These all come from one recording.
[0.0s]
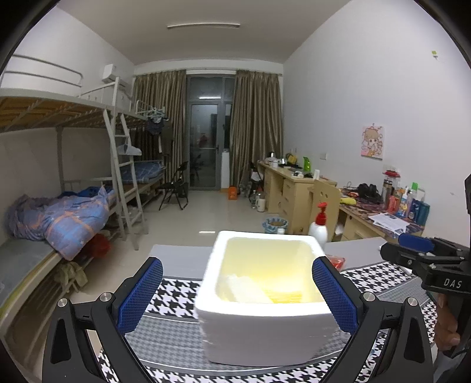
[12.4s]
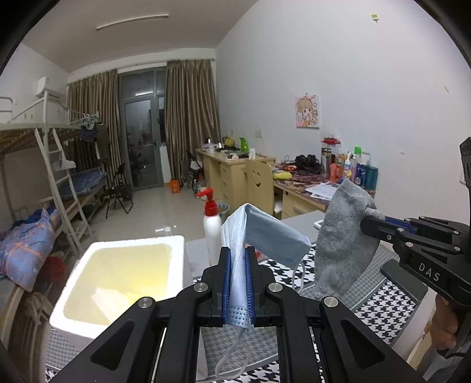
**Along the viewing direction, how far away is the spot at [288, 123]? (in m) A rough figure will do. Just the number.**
1.7

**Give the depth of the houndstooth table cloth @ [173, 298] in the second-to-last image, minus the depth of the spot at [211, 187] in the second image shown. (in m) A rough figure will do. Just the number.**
-2.4

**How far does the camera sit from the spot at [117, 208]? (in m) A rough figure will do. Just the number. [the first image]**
1.7

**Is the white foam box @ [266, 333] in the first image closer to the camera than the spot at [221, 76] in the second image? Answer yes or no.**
Yes

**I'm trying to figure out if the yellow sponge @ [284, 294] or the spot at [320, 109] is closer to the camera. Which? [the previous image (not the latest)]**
yellow sponge @ [284, 294]

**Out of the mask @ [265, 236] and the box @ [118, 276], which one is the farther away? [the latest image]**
box

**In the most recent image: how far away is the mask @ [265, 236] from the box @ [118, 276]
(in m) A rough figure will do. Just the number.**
0.3

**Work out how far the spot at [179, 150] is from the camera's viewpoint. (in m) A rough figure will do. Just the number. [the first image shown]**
3.5

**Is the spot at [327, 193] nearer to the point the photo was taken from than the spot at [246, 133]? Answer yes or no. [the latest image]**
Yes

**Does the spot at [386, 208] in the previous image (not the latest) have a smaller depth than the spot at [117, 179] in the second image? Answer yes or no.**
Yes

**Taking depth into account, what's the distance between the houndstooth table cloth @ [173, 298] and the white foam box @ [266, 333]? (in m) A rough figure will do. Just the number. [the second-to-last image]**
0.3

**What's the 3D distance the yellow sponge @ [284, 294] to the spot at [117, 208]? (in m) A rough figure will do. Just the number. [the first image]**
2.0

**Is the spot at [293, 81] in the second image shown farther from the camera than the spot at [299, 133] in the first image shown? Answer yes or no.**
No

